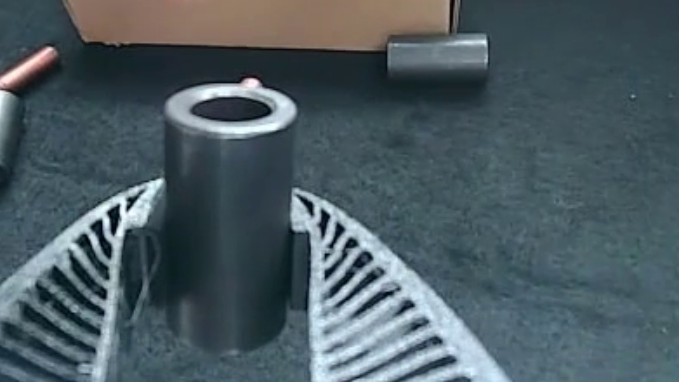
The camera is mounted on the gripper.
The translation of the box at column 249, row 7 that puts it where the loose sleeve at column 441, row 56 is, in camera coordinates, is 68 mm right, 19 mm down and 17 mm back.
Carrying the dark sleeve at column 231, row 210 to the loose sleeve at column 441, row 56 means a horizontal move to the right in the frame.
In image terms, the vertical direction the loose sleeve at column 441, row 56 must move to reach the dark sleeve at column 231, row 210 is down.
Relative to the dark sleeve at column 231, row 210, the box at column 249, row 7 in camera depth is farther.
